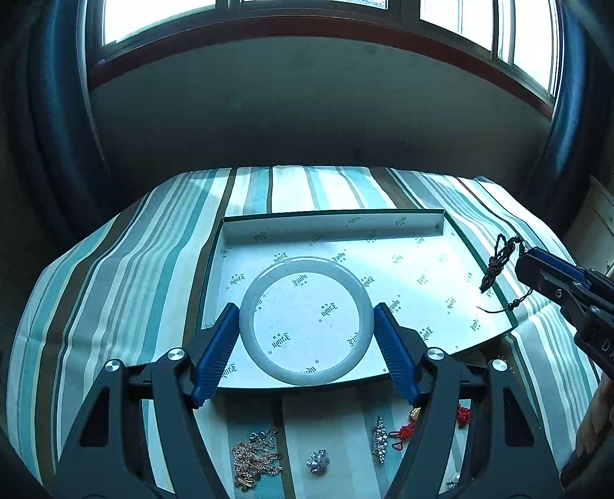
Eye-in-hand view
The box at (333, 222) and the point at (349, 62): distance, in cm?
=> Roughly 54.3 centimeters
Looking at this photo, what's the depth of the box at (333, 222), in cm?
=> Roughly 31.5 centimeters
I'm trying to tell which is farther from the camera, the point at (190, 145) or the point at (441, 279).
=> The point at (190, 145)
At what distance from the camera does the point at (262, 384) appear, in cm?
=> Roughly 18.1 centimeters
